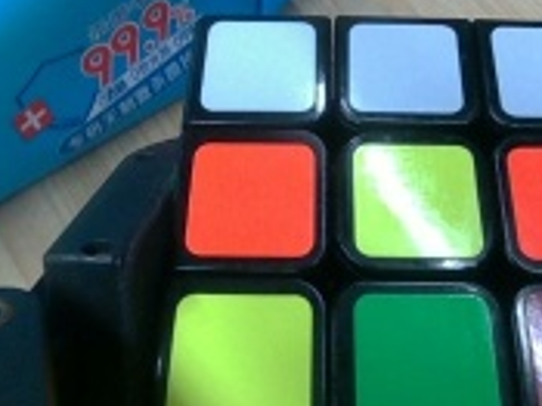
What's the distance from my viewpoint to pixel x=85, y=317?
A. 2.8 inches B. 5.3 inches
A
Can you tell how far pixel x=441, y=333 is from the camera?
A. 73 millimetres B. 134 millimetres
A
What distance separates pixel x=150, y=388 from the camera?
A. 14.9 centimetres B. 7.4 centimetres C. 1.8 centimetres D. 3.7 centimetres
B
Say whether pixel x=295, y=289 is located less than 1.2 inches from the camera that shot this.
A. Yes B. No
B
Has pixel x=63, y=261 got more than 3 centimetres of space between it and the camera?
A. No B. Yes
B
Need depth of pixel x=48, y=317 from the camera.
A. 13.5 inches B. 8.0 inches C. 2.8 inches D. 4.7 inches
C
